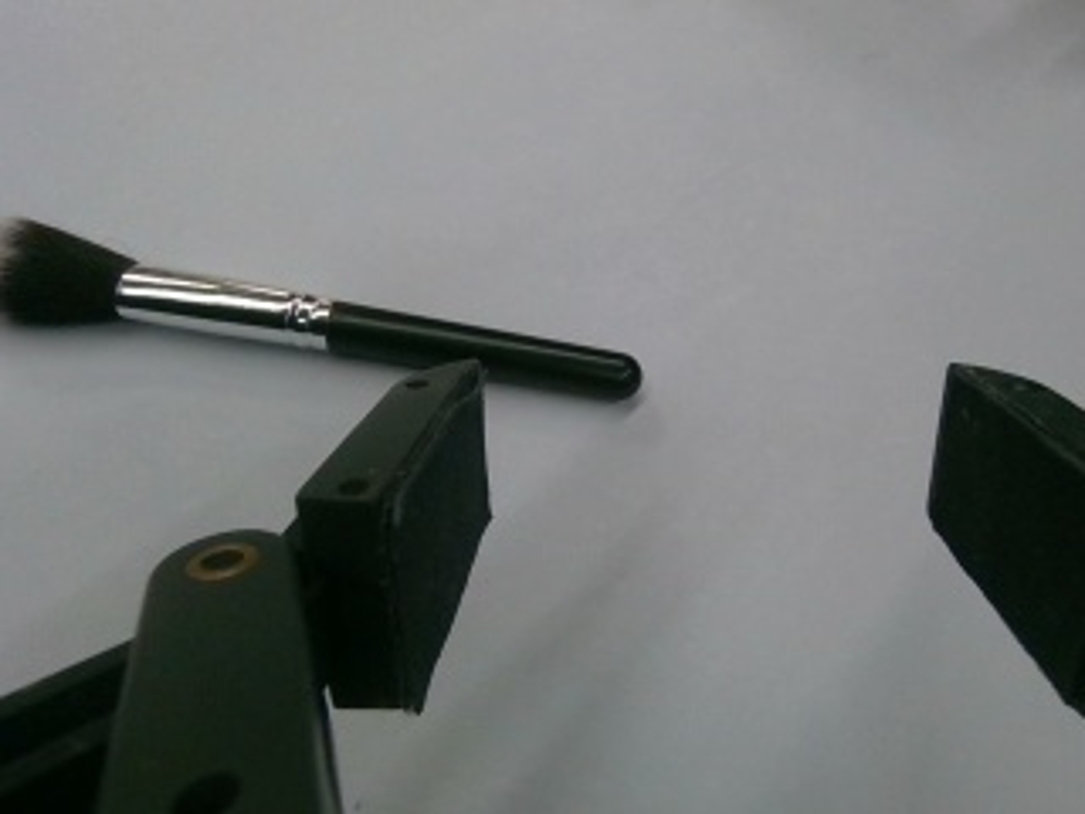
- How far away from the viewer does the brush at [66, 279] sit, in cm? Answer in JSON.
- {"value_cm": 16.7}
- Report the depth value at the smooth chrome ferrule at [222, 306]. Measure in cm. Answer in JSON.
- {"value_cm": 17.2}
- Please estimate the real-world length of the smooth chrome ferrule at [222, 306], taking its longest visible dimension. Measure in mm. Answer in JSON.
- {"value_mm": 48}
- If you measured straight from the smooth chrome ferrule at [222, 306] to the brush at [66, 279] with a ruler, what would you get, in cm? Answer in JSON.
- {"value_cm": 3.4}
